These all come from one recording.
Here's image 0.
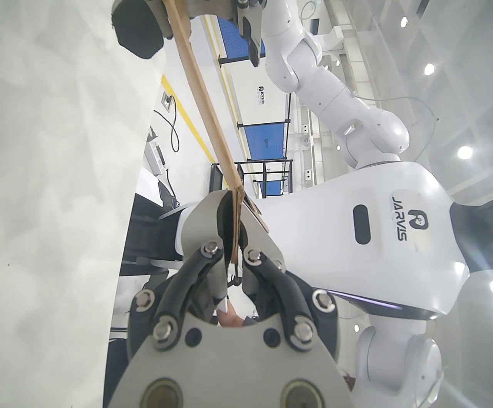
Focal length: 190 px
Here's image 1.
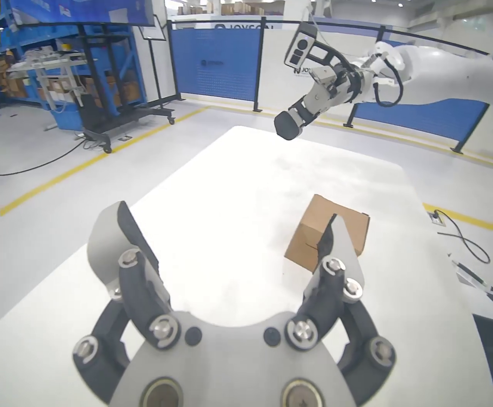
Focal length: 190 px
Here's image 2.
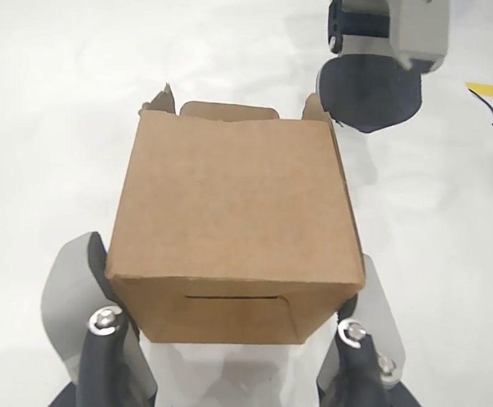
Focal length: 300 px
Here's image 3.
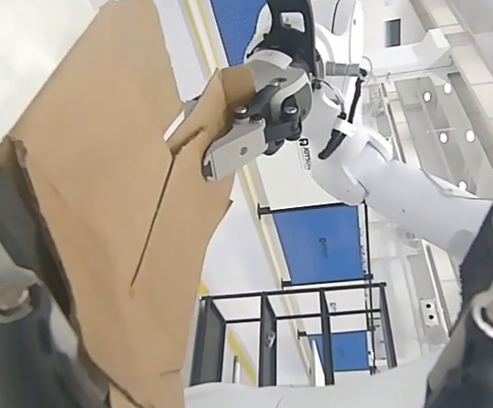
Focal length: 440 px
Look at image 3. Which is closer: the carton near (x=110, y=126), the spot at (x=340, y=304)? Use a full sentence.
Between the carton near (x=110, y=126) and the spot at (x=340, y=304), the one closer to the camera is the carton near (x=110, y=126).
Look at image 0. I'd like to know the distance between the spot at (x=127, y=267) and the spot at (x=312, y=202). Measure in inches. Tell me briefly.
Straight-line distance, the spot at (x=127, y=267) to the spot at (x=312, y=202): 28.4in.
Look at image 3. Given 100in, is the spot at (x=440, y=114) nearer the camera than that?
No.
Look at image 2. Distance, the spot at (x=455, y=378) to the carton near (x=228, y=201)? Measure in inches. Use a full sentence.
Going straight from the spot at (x=455, y=378) to the carton near (x=228, y=201) covers 6.1in.
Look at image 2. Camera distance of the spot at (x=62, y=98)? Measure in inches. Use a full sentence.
The spot at (x=62, y=98) is at a depth of 10.5in.
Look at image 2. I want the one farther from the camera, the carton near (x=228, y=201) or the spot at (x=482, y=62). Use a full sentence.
Between the carton near (x=228, y=201) and the spot at (x=482, y=62), the object deeper in the scene is the spot at (x=482, y=62).
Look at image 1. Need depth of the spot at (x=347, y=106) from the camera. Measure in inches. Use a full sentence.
The estimated depth of the spot at (x=347, y=106) from the camera is 102.0in.
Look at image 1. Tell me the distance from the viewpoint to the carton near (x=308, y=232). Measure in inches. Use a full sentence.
Judging by eye, the carton near (x=308, y=232) is 9.6in from the camera.
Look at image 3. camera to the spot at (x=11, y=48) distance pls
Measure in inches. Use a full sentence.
From where the picture was taken, the spot at (x=11, y=48) is about 16.9in away.
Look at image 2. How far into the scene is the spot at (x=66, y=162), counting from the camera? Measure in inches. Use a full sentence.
The z-distance from the camera to the spot at (x=66, y=162) is 8.6in.
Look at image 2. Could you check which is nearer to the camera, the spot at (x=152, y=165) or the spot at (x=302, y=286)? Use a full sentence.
Out of the spot at (x=152, y=165) and the spot at (x=302, y=286), closest to the camera is the spot at (x=302, y=286).
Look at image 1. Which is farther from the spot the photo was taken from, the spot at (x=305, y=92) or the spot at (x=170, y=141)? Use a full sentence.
Measured from the camera, the farther of the spot at (x=305, y=92) and the spot at (x=170, y=141) is the spot at (x=305, y=92).
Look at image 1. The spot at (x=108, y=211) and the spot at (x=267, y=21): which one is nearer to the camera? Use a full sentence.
Out of the spot at (x=108, y=211) and the spot at (x=267, y=21), closest to the camera is the spot at (x=108, y=211).
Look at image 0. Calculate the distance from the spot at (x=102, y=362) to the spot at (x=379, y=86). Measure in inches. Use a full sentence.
The Euclidean distance from the spot at (x=102, y=362) to the spot at (x=379, y=86) measures 242.2in.
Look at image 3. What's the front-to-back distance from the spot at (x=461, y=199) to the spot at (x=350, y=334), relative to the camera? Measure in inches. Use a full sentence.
The extra depth of the spot at (x=350, y=334) over the spot at (x=461, y=199) is 135.1in.
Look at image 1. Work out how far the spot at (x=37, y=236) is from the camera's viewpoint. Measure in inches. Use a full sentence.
The spot at (x=37, y=236) has a depth from the camera of 40.2in.
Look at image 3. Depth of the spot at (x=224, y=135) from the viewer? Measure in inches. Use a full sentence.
In camera coordinates, the spot at (x=224, y=135) has a depth of 10.4in.
